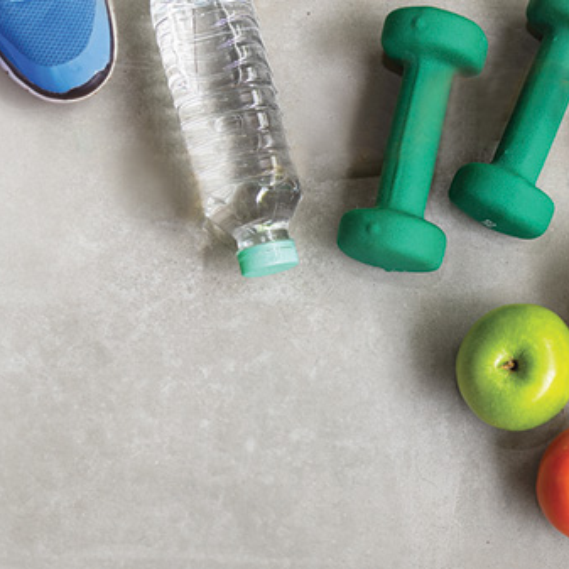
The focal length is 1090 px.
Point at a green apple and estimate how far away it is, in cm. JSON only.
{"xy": [517, 367], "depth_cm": 56.8}
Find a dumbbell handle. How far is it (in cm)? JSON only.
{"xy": [416, 137], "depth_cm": 58.2}
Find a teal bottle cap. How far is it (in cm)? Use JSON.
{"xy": [267, 259], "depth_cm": 57.5}
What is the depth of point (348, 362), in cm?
61.7
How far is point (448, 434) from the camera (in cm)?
61.4
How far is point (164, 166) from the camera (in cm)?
62.2
